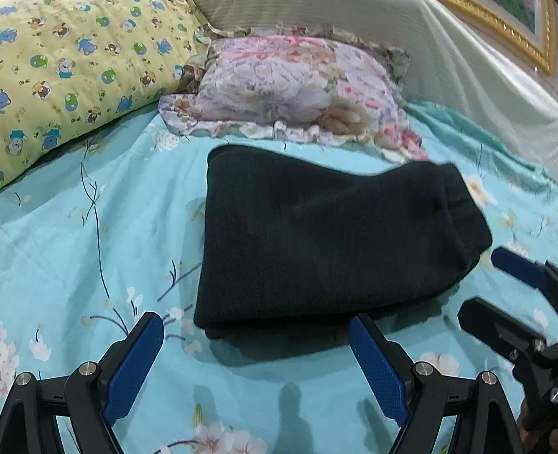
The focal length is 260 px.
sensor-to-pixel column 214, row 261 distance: 0.140 m.
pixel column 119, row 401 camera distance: 0.054 m.
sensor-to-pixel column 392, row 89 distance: 0.446 m.
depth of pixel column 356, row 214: 0.178 m.
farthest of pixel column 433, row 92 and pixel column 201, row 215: Pixel column 433, row 92.
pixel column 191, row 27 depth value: 0.403 m.
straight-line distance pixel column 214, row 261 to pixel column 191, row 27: 0.539 m.
